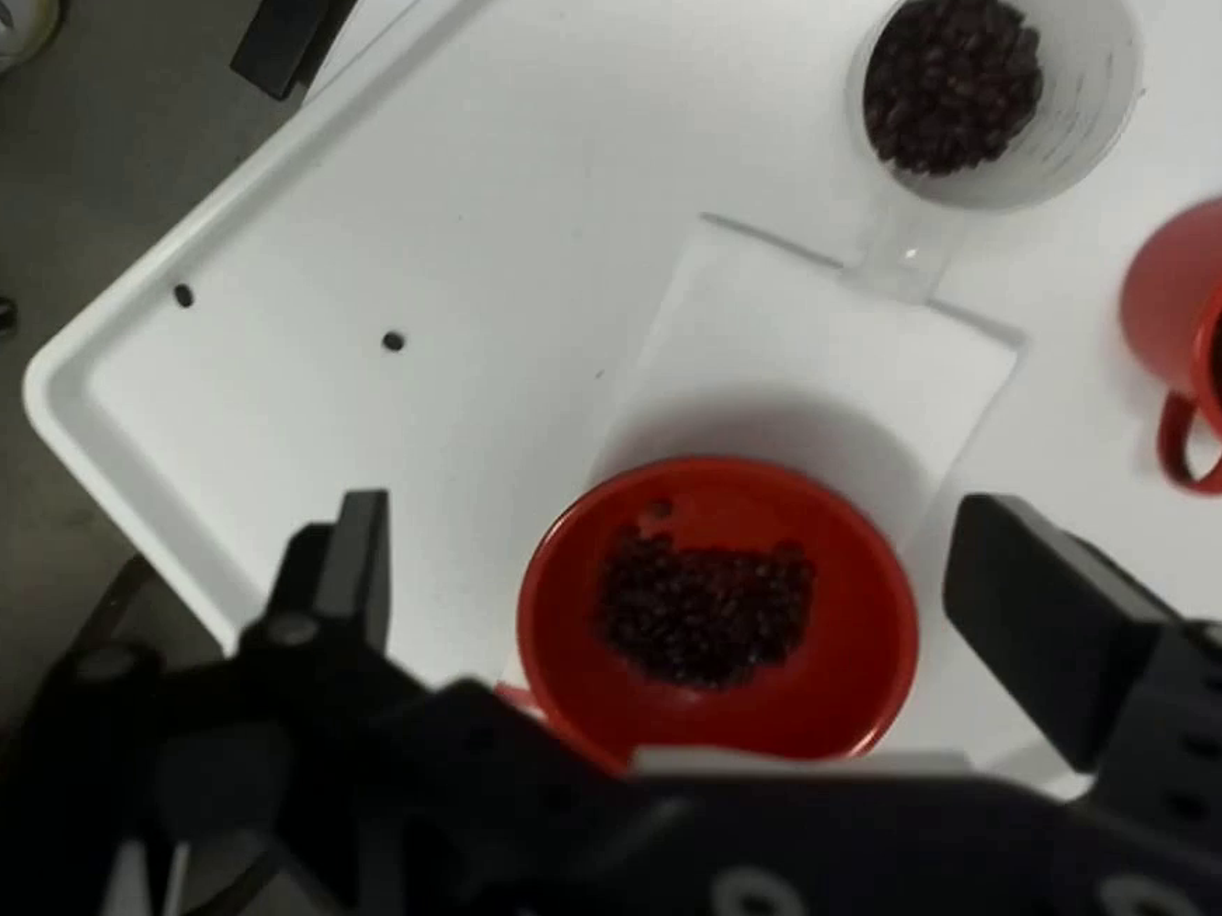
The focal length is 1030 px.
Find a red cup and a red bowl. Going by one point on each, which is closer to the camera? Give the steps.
Red cup: pixel (1187, 282), depth ~ 37.2 cm
Red bowl: pixel (835, 667), depth ~ 46.8 cm
Compare the depths: 37.2 < 46.8
Answer: red cup
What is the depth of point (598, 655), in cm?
49.6
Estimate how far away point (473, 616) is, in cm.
53.3
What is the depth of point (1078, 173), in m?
0.37
